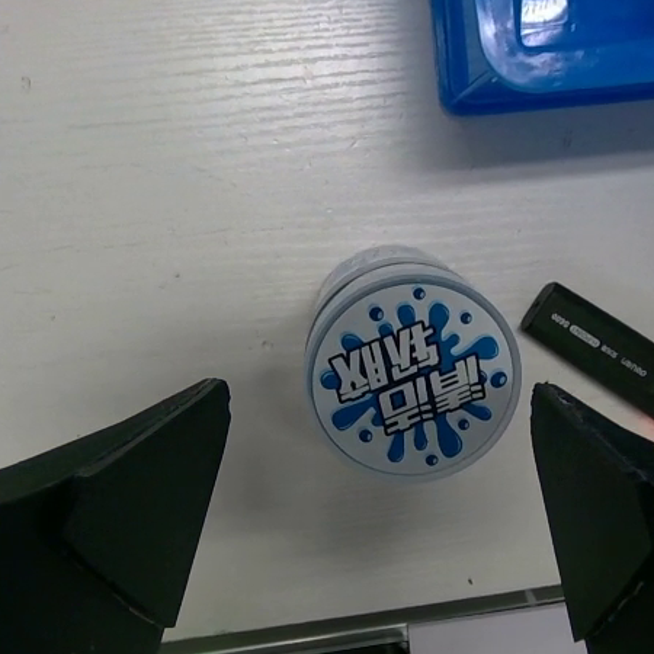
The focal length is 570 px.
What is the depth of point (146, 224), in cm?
21.2
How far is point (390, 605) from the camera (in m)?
0.263
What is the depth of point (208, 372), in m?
0.228
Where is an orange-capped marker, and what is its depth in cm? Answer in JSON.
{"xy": [584, 334], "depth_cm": 22.8}
